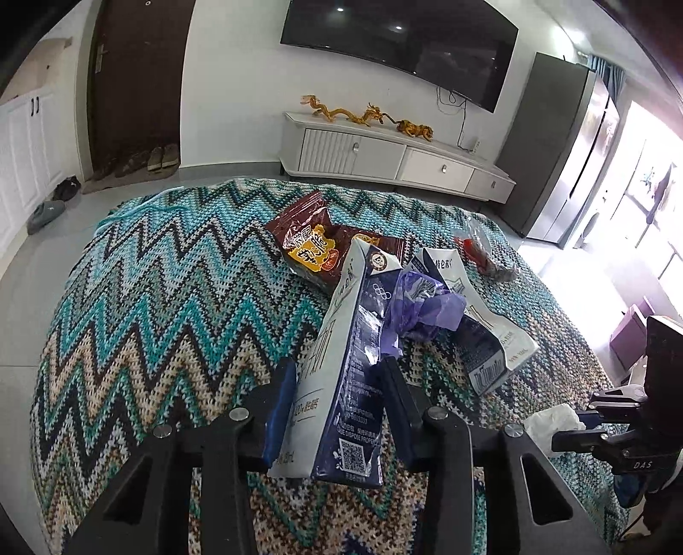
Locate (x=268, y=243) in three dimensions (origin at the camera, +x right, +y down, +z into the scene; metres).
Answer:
(-0.063, -0.049, 0.233)

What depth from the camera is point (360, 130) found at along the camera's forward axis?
1113 mm

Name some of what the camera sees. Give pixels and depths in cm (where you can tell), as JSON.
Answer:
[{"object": "red snack bag", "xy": [316, 248], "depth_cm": 21.7}, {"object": "white TV cabinet", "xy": [384, 154], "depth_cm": 126.0}, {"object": "clear plastic wrapper", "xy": [486, 252]}, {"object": "zigzag knitted cloth", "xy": [170, 299], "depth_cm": 16.7}, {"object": "crumpled purple bag", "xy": [422, 308], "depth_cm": 16.2}]

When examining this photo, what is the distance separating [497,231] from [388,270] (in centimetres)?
36.5

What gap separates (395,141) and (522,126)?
1.417 metres

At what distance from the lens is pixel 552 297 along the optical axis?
0.297 m

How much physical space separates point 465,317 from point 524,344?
0.054m

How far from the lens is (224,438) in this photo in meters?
0.063

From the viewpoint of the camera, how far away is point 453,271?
0.204m

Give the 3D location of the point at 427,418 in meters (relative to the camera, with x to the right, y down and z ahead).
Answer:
(0.028, 0.038, 0.073)

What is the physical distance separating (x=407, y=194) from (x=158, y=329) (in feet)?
5.560

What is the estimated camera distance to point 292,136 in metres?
1.109

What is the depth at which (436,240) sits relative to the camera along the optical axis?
0.309 m

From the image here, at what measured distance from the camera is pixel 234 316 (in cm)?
17.2

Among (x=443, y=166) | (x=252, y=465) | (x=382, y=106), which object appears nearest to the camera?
(x=252, y=465)

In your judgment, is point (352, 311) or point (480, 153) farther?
point (480, 153)

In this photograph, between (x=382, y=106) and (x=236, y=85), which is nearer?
(x=236, y=85)

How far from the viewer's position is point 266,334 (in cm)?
16.9
